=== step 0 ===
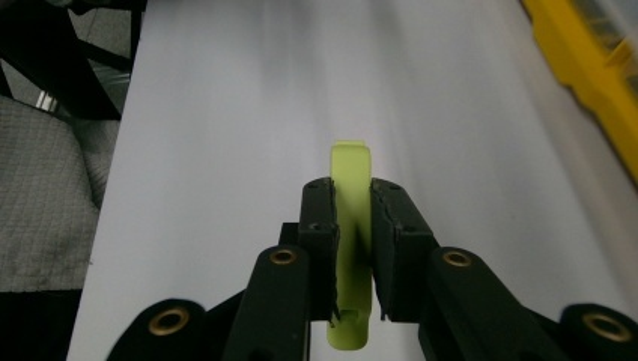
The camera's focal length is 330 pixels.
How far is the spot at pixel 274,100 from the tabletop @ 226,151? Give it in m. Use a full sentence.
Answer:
The straight-line distance between the spot at pixel 274,100 and the tabletop @ 226,151 is 0.052 m.
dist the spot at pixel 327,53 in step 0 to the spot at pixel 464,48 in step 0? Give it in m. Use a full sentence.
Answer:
The actual distance between the spot at pixel 327,53 in step 0 and the spot at pixel 464,48 in step 0 is close to 0.103 m.
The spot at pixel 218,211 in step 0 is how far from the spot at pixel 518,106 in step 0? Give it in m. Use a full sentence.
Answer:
distance from the spot at pixel 518,106 in step 0 to the spot at pixel 218,211 in step 0 is roughly 0.207 m
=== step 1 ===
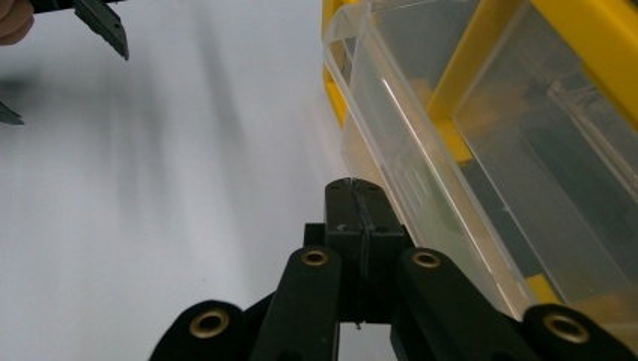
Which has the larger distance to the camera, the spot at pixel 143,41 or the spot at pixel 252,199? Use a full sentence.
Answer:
Of the spot at pixel 143,41 and the spot at pixel 252,199, the more remote from the camera is the spot at pixel 143,41.
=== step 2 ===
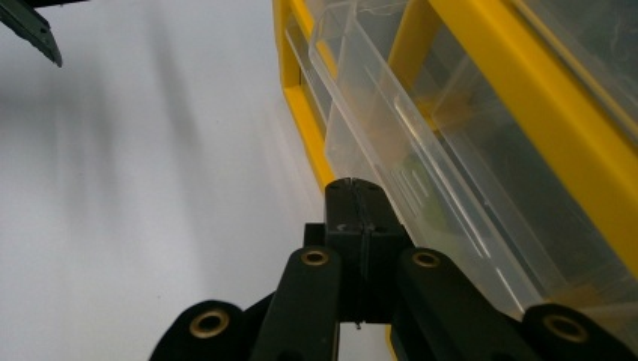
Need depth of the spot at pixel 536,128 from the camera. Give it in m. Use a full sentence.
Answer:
Seen from the camera, the spot at pixel 536,128 lies at a depth of 0.077 m.
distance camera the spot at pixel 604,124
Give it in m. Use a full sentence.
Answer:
The camera depth at the spot at pixel 604,124 is 0.068 m.
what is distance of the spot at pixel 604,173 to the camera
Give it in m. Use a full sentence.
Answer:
The camera sees the spot at pixel 604,173 at a depth of 0.066 m.
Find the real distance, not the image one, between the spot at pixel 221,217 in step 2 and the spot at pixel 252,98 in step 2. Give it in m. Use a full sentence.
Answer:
The spot at pixel 221,217 in step 2 and the spot at pixel 252,98 in step 2 sit about 0.128 m from each other.
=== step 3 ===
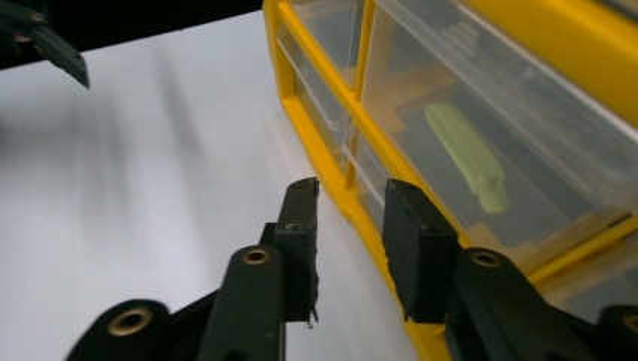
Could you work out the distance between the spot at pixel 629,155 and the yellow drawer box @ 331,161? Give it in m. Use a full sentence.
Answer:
As the crow flies, the spot at pixel 629,155 to the yellow drawer box @ 331,161 is 0.223 m.
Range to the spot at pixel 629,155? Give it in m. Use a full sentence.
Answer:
In this image, the depth of the spot at pixel 629,155 is roughly 0.072 m.
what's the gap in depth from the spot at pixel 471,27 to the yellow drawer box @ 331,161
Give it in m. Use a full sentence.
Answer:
The yellow drawer box @ 331,161 is farther from the camera than the spot at pixel 471,27 by 0.188 m.
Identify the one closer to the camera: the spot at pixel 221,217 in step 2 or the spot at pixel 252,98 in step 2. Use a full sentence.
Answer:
Looking at the spot at pixel 221,217 in step 2 and the spot at pixel 252,98 in step 2, the camera sits closer to the spot at pixel 221,217 in step 2.
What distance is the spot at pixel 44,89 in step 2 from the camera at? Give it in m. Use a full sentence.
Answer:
Along the camera's viewing axis, the spot at pixel 44,89 in step 2 is 0.317 m out.
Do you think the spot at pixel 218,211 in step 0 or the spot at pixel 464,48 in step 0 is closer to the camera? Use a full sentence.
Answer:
Comparing the spot at pixel 218,211 in step 0 and the spot at pixel 464,48 in step 0, the smaller distance from the camera belongs to the spot at pixel 218,211 in step 0.
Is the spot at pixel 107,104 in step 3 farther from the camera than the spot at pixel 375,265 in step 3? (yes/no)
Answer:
yes
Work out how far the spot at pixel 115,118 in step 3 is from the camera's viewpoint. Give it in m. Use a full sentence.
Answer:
The depth of the spot at pixel 115,118 in step 3 is 0.351 m.
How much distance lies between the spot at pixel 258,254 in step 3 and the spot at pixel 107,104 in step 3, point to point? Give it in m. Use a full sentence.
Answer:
distance from the spot at pixel 258,254 in step 3 to the spot at pixel 107,104 in step 3 is roughly 0.379 m
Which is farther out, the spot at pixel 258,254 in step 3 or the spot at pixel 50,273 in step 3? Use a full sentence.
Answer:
Of the spot at pixel 258,254 in step 3 and the spot at pixel 50,273 in step 3, the one farther from the camera is the spot at pixel 50,273 in step 3.
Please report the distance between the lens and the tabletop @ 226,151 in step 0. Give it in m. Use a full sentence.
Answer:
The camera sees the tabletop @ 226,151 in step 0 at a depth of 0.223 m.
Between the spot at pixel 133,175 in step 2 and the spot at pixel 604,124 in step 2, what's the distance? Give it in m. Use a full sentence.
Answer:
The direct distance between the spot at pixel 133,175 in step 2 and the spot at pixel 604,124 in step 2 works out to 0.312 m.
